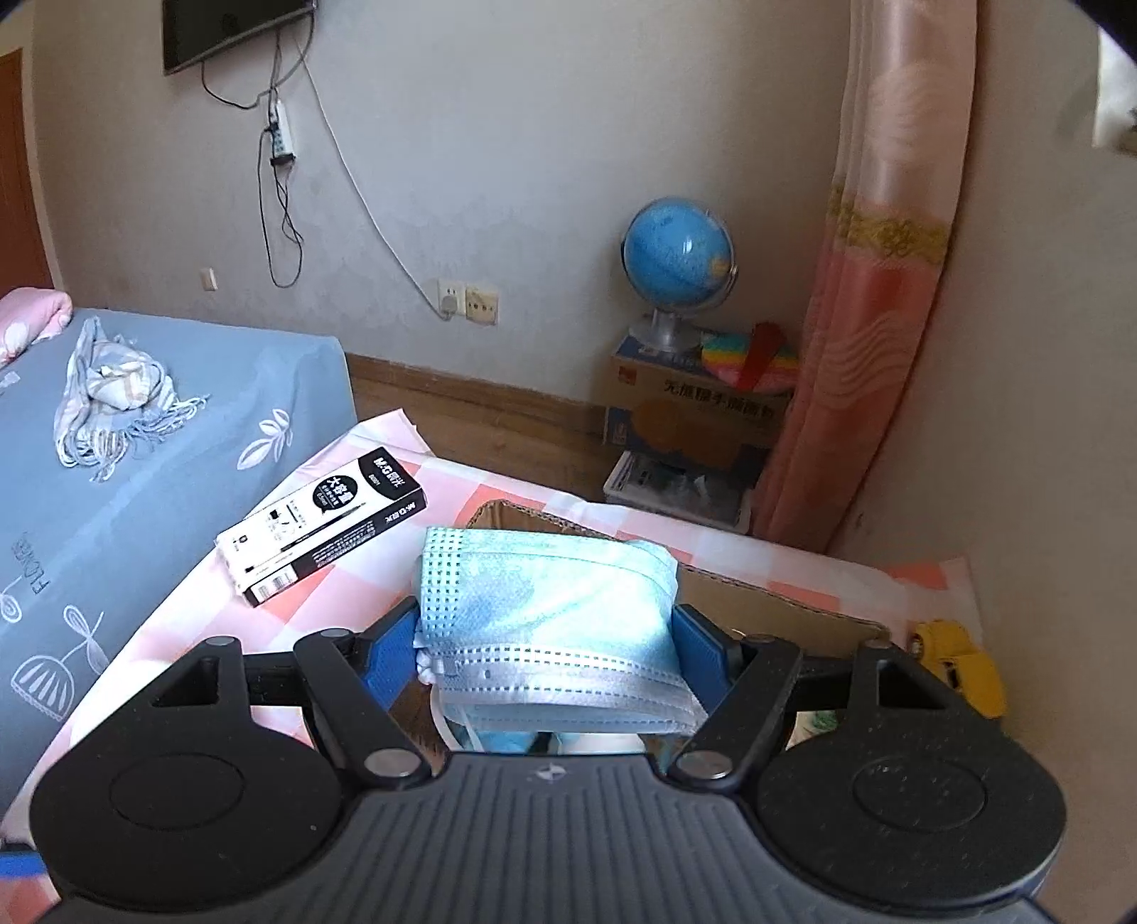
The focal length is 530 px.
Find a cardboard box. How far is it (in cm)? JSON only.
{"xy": [286, 540], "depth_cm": 33.9}
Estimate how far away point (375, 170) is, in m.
1.093
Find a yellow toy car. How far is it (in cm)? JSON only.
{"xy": [941, 646], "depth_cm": 26.1}
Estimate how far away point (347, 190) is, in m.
1.152
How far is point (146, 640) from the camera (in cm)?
28.7
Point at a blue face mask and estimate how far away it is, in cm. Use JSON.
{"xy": [539, 630], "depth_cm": 11.5}
